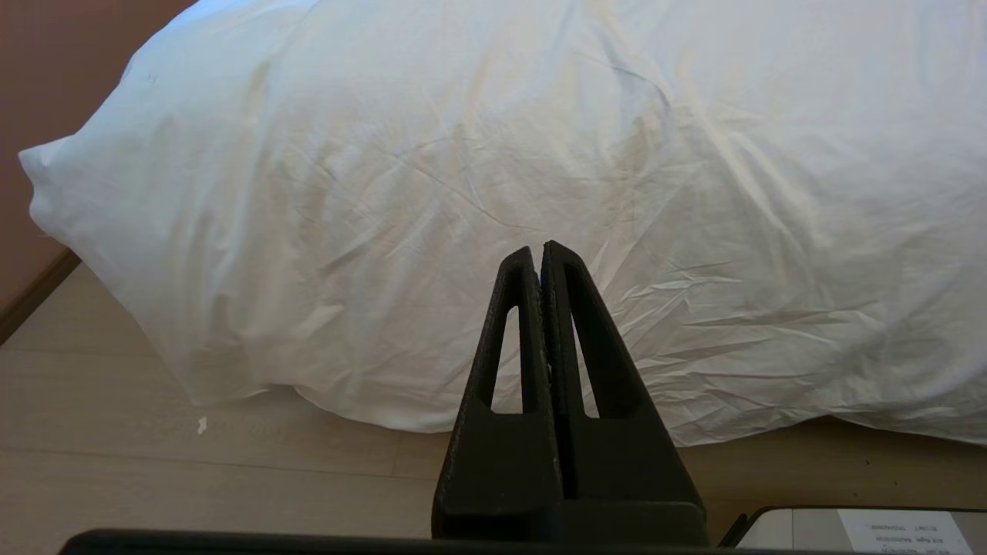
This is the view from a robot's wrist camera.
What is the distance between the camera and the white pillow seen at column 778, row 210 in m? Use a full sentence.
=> In camera coordinates, the white pillow seen at column 778, row 210 has a depth of 0.398 m.
